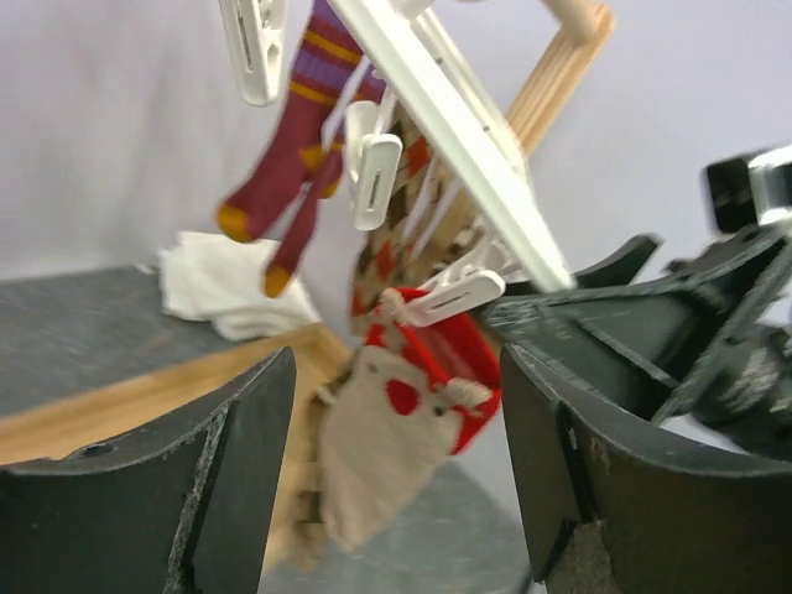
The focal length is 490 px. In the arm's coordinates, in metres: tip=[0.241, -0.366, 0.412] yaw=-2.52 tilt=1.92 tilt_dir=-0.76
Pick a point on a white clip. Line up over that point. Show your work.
White clip: at (373, 154)
Spot straight below the gripper: below the picture
Error right in the picture ≈ -0.032 m
Error up in the picture ≈ 0.062 m
Picture right, in the arm's axes = (cos(yaw), sin(yaw)) = (cos(-2.52), sin(-2.52)) = (-0.813, -0.582)
Picture up, in the arm's axes = (-sin(yaw), cos(yaw)) = (0.582, -0.813)
Move = error right × picture right + error up × picture up = -0.032 × (-0.813, -0.582) + 0.062 × (0.582, -0.813) = (0.062, -0.032) m
Target = tip + move = (0.241, -0.366) + (0.062, -0.032) = (0.303, -0.398) m
Length of the move = √(0.062² + (-0.032)²) = 0.070 m
Already lined up (within 0.02 m)? 0.070 ≥ 0.02, so no
